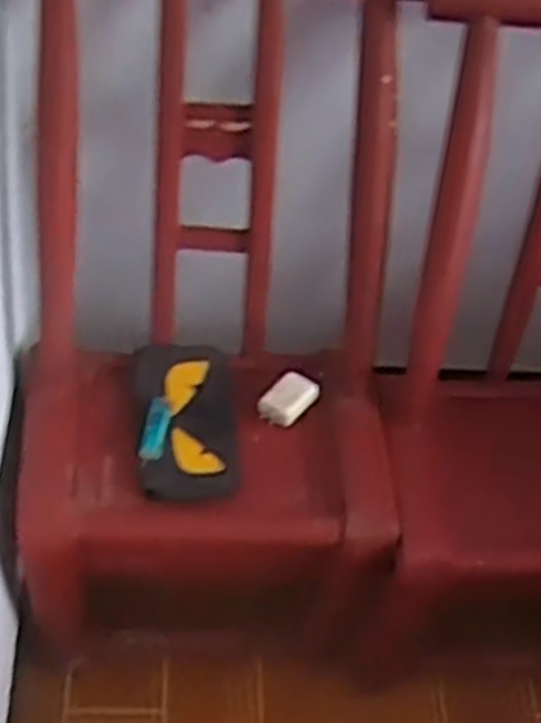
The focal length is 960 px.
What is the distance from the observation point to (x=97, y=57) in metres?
0.98

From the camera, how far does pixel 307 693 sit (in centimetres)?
114.9

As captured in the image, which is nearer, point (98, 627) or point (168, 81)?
point (168, 81)

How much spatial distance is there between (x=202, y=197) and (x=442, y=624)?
54.8cm

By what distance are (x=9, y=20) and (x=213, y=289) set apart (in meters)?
0.32

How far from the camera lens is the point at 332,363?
1120 mm

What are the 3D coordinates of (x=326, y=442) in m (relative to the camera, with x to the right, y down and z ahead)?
(0.060, 0.090, 1.049)

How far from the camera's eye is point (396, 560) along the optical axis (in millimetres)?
1005

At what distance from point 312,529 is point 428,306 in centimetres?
35.0

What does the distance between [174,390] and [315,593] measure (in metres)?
0.28

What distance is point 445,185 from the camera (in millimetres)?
1121

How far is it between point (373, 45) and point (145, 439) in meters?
0.45

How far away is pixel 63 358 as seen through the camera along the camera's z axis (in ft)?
3.60

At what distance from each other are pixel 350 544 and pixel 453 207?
410 millimetres

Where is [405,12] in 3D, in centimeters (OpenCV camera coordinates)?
(12.7, -32.1, 99.0)

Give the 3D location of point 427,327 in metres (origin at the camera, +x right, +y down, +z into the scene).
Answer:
(0.189, -0.036, 1.194)

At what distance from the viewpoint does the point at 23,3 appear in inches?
38.45

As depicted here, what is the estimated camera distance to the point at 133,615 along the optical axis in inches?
43.42

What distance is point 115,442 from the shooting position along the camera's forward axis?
1.08 meters

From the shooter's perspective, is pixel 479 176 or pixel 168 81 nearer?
pixel 168 81
